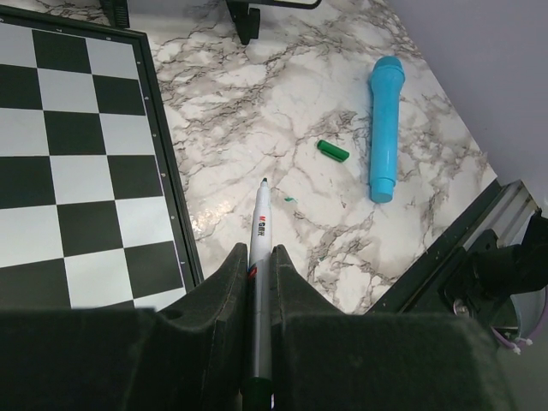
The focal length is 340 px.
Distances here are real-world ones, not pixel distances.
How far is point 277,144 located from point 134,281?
210 mm

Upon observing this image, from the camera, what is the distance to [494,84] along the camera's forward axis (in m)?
0.620

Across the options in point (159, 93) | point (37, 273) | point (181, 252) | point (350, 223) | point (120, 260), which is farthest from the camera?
point (350, 223)

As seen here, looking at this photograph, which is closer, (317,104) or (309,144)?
(309,144)

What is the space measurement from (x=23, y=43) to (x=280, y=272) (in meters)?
0.267

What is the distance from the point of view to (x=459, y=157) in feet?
1.906

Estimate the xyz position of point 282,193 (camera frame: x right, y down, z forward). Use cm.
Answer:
(0.6, -1.7, 34.6)

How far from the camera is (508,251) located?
428 millimetres

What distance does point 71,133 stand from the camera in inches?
9.31

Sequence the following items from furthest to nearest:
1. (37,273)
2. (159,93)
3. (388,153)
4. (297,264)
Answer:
(388,153)
(297,264)
(159,93)
(37,273)

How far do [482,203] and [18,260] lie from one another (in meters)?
0.636

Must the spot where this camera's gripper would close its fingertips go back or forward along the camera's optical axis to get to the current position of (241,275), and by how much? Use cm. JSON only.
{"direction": "back", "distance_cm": 4.1}

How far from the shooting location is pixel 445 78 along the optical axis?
66.9cm

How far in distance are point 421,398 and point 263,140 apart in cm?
34.1

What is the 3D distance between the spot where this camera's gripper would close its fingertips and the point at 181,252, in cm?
11.9

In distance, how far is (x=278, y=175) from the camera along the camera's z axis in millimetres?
352

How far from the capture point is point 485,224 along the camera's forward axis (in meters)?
0.546

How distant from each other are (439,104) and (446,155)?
12.0 cm

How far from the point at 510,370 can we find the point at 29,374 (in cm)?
56.4

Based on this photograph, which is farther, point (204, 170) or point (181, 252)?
point (204, 170)

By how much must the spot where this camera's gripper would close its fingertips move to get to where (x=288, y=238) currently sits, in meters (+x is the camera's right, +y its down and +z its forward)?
(0.018, 0.010, 0.181)

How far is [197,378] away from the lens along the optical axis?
0.045 metres

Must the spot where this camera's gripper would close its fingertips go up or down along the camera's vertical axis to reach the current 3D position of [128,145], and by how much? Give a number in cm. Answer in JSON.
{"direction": "up", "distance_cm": 6.8}

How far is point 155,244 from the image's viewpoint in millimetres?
241

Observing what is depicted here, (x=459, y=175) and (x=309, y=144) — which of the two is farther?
(x=459, y=175)

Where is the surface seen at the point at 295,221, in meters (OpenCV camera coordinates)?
(0.020, 0.012, 0.343)

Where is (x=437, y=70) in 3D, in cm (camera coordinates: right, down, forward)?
(32.7, -28.1, 67.2)
